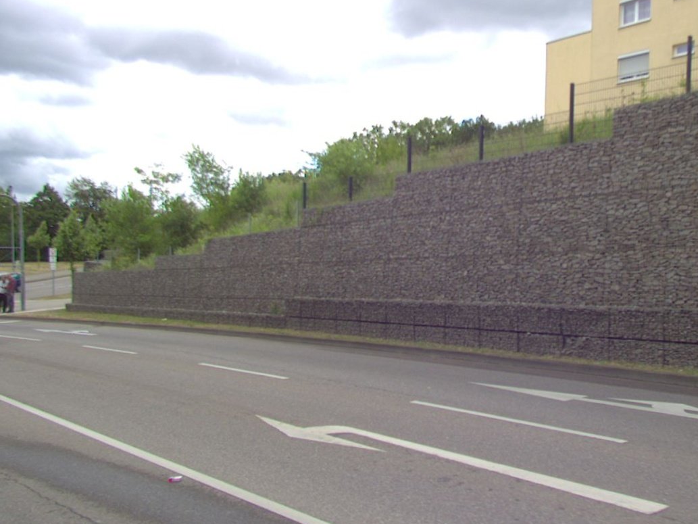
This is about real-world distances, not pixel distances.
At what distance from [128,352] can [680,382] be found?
12848mm

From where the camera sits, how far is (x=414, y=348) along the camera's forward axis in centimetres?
1435

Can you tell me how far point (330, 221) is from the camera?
60.0ft

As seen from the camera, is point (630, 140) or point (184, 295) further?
point (184, 295)

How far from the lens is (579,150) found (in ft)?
39.3

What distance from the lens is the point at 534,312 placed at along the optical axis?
1205cm

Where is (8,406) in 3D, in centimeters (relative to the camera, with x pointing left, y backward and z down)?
(459, -978, 193)

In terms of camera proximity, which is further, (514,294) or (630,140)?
(514,294)

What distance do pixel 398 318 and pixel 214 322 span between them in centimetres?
886

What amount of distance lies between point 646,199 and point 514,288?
3.12m

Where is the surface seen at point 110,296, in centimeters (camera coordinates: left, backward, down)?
(1000, -3013, 144)

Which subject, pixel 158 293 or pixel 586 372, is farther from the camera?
pixel 158 293

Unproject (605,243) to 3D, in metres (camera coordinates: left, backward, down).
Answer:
(-4.45, -11.28, -0.32)

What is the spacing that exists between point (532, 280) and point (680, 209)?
10.3 feet

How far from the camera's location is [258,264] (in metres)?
21.2

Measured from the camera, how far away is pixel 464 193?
14.3 meters

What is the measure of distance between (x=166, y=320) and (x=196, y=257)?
367 cm

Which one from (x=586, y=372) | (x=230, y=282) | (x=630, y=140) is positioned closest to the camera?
(x=586, y=372)

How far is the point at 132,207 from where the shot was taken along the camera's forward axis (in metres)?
33.8

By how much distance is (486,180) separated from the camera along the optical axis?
13.8 metres

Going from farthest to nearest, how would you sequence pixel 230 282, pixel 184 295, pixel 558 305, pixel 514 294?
pixel 184 295 → pixel 230 282 → pixel 514 294 → pixel 558 305

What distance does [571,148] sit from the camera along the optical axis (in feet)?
39.9

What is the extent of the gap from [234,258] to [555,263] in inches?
499
